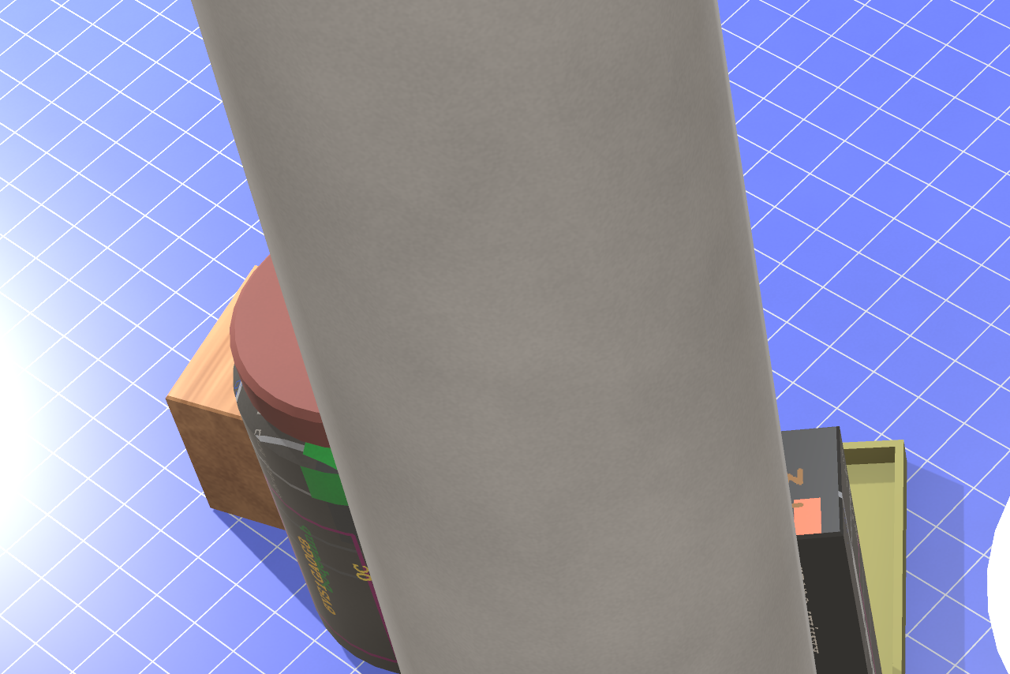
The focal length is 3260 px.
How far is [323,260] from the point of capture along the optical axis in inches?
19.89

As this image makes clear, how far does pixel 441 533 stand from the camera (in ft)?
1.796

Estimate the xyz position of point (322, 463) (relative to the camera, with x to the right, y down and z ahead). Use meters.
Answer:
(-0.051, 0.035, 0.909)

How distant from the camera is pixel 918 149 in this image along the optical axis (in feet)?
3.579

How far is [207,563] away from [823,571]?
0.286 metres

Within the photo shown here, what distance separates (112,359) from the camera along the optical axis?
109.7 centimetres

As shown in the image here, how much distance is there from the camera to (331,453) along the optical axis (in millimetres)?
908

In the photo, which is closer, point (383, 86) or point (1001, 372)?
point (383, 86)

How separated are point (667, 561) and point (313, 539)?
0.398 m

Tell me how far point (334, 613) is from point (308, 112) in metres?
0.514

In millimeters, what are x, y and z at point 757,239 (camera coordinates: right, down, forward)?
(84, -32, 1078)

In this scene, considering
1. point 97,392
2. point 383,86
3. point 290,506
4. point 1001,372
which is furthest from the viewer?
point 97,392

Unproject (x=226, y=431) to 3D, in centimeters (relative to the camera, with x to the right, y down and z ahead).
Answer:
(-8.6, 2.9, 100.2)

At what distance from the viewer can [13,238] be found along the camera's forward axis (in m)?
1.144

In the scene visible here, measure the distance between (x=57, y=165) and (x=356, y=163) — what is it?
0.699m

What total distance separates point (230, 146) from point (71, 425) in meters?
0.130

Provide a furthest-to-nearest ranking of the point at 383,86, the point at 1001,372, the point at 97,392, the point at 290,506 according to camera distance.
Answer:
the point at 97,392
the point at 1001,372
the point at 290,506
the point at 383,86

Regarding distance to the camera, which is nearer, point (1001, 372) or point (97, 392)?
point (1001, 372)

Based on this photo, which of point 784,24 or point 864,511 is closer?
point 864,511

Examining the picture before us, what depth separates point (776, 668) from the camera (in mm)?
602

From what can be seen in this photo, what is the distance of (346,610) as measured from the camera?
3.173 feet

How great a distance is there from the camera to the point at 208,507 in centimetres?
104.6

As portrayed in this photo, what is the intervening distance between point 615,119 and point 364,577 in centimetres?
47.9
